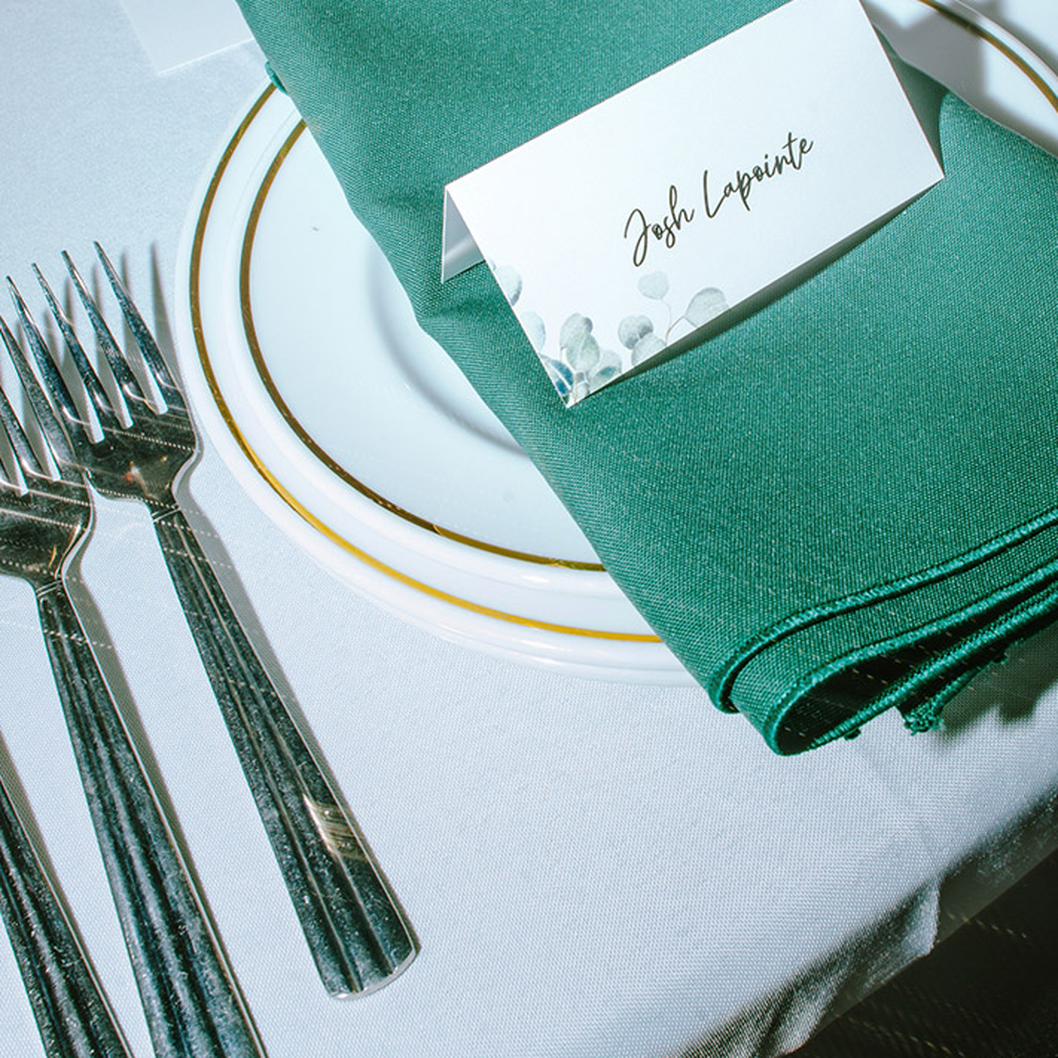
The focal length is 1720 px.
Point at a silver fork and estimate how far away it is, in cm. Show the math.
Location: (225, 646)
Opposite edges: (37, 271), (380, 981)
Size in the image = √((380 - 37)² + (981 - 271)²) = 789 px
Actual size ≈ 15.5 cm
Distance from the camera = focal length · actual size / size in the image = 1720 · 15.5 / 789 = 33.8 cm
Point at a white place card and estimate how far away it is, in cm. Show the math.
Location: (694, 189)
Opposite edges: (444, 279), (895, 78)
Size in the image = √((895 - 444)² + (279 - 78)²) = 494 px
Actual size ≈ 9.9 cm
Distance from the camera = focal length · actual size / size in the image = 1720 · 9.9 / 494 = 34.5 cm
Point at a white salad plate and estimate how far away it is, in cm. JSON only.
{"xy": [417, 417], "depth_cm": 36.0}
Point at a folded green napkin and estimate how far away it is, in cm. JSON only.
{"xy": [825, 387], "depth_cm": 33.7}
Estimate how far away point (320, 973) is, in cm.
31.2
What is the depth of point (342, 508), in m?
0.34
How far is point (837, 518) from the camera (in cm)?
31.4
